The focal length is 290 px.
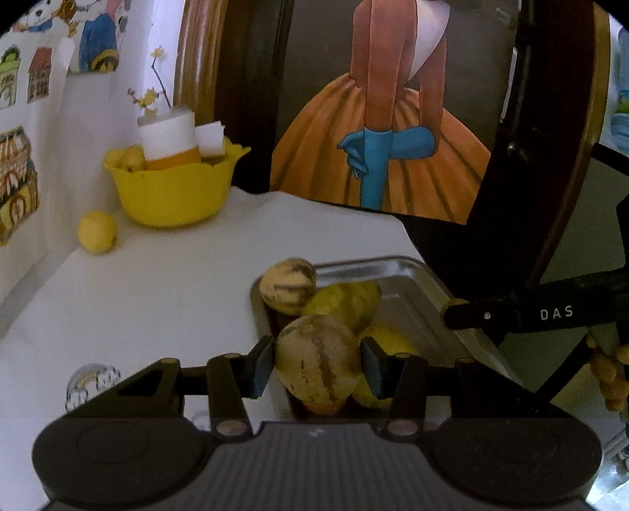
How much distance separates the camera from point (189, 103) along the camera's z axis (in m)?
0.402

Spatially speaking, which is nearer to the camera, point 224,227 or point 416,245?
point 224,227

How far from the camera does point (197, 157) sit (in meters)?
0.355

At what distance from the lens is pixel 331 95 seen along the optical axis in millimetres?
599

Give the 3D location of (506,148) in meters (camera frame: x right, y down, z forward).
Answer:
(0.557, -0.366, 0.665)

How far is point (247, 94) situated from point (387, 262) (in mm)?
542

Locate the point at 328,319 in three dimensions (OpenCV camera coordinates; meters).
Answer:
(0.006, 0.024, 0.152)

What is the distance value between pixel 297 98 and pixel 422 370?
26.90 inches

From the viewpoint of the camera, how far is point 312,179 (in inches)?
28.63

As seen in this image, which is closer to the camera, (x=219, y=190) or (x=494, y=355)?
(x=494, y=355)

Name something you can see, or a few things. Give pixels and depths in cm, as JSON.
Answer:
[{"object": "striped tan fruit", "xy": [318, 360], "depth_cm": 13.4}, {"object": "white bench", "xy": [165, 291], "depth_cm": 27.1}]

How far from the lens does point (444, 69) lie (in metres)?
0.550

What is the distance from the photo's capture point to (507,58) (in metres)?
0.507

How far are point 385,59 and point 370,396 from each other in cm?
70.7

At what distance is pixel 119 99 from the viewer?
311 mm

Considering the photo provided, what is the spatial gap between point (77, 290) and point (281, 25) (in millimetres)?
665

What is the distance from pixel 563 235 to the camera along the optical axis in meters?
0.546

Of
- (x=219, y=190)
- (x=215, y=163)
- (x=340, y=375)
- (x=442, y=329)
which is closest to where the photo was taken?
(x=340, y=375)
